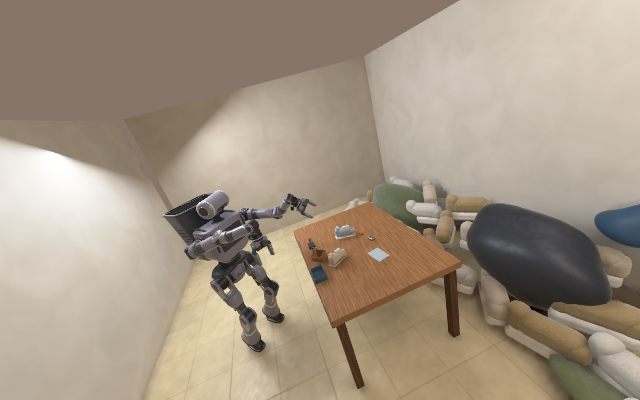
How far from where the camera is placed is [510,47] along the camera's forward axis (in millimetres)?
1790

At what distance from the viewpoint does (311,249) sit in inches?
80.47

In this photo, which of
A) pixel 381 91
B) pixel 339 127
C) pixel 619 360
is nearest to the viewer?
pixel 619 360

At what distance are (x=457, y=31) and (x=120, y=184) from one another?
3.844m

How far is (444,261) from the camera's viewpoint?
1514mm

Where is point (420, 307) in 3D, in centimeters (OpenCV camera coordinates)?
(87.8, 94.0, 204.7)

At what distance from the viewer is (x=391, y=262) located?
5.364ft

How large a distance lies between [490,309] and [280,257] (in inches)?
96.26

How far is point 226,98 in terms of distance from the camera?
3.343 m

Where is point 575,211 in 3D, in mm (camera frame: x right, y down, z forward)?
(1922, 87, 1762)

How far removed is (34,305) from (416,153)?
12.673ft

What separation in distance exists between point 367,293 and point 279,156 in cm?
284.0

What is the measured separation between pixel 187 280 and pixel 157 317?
942mm

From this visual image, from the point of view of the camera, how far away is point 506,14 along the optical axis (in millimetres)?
1741

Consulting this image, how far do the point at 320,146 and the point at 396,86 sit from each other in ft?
4.683

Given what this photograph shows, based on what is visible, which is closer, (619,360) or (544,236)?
(619,360)

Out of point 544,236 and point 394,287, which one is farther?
point 544,236

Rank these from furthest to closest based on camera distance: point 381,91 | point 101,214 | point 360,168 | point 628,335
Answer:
point 360,168 → point 381,91 → point 101,214 → point 628,335

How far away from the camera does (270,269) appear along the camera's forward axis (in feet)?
10.317

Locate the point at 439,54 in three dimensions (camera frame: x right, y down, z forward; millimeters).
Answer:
(1223, -1490, 2397)

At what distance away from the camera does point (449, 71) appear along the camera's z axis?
92.79 inches

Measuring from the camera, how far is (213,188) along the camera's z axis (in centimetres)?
365.7

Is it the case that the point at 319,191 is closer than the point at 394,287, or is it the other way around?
the point at 394,287
